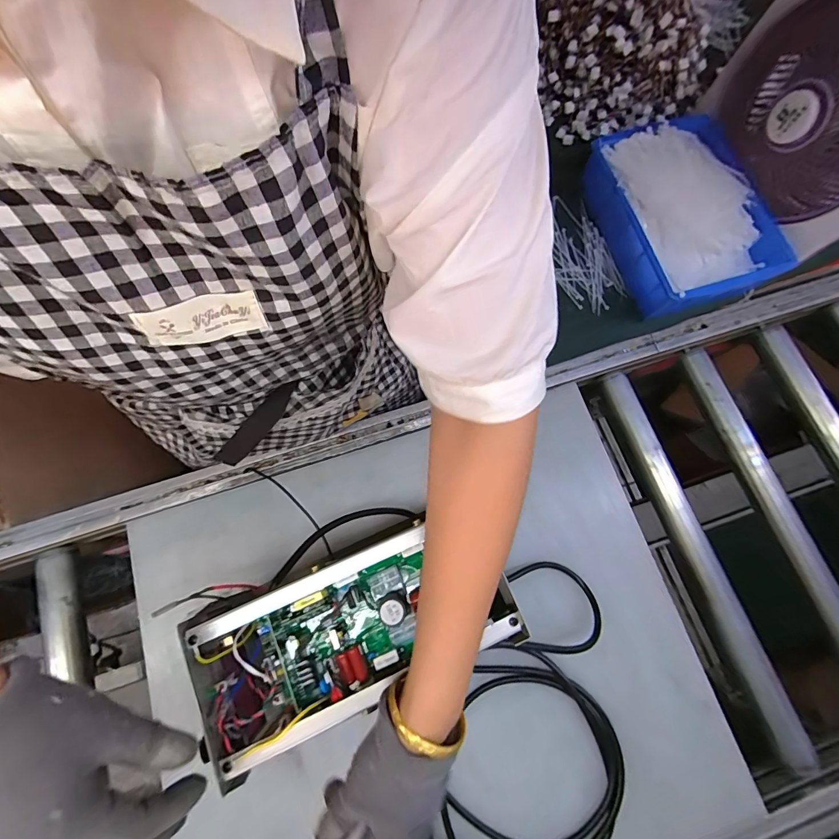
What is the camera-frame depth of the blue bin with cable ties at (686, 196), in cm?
65.1
